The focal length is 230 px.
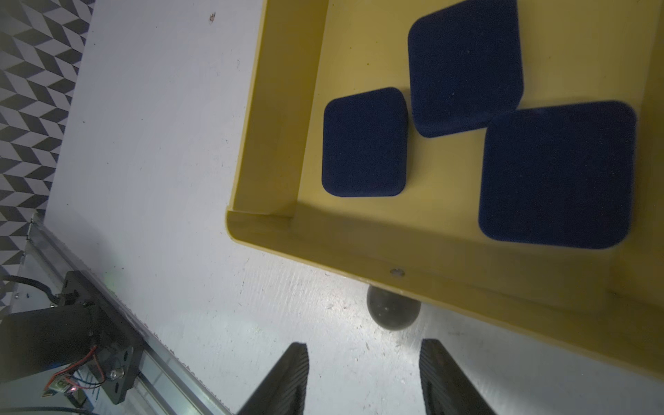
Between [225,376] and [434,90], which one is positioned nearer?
[434,90]

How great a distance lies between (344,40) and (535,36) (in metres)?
0.12

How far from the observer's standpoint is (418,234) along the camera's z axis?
14.2cm

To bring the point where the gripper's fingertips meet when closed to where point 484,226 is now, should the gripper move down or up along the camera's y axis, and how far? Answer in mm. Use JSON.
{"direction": "up", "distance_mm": 47}

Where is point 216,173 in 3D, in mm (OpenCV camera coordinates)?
(-129, -40, 227)

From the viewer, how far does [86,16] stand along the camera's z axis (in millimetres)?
384

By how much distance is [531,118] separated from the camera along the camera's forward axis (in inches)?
4.22

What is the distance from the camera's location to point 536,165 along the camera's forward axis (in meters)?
0.11

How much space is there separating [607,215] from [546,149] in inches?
1.35

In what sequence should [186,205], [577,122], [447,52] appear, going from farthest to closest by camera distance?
1. [186,205]
2. [447,52]
3. [577,122]

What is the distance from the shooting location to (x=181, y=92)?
0.857ft

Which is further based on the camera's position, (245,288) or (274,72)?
(245,288)

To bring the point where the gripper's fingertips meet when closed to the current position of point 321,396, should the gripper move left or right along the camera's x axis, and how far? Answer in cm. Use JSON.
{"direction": "left", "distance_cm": 2.0}

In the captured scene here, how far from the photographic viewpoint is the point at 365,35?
0.17 meters

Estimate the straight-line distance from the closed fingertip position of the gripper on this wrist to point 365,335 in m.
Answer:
0.07

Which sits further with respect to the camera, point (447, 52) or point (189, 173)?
point (189, 173)

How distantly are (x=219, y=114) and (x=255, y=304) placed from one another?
0.18 metres

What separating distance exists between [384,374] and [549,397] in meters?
0.08

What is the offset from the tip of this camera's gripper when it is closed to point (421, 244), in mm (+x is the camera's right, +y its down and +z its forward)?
(44, -35, 46)

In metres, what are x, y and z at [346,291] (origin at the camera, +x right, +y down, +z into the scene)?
(-0.001, 0.049, 0.163)

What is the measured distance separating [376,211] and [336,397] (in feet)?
0.40

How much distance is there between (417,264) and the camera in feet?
0.46

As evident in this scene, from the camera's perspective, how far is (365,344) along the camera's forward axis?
0.15 meters

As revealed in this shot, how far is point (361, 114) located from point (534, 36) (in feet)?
0.33

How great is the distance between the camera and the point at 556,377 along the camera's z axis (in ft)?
0.38

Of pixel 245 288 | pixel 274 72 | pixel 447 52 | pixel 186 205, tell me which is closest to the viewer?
pixel 447 52

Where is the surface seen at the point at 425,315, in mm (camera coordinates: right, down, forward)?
(46, 56, 141)
